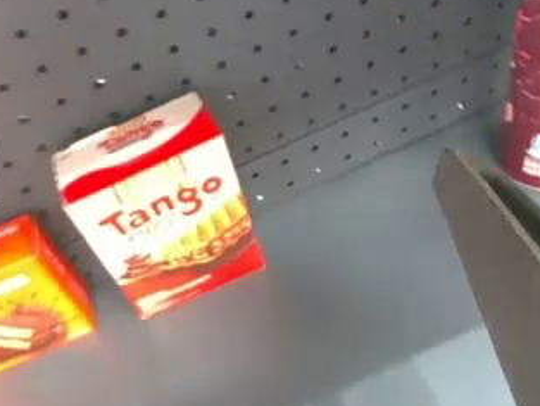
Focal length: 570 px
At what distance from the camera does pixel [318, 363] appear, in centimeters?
~35.2 centimeters.
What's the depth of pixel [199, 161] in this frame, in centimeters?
~29.8 centimeters.
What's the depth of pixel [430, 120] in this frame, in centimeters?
~44.5 centimeters.
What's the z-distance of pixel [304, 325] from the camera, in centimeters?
~37.0 centimeters.
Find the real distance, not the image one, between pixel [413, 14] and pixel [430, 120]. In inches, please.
~3.7 inches.
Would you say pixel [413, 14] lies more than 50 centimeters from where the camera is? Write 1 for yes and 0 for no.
0
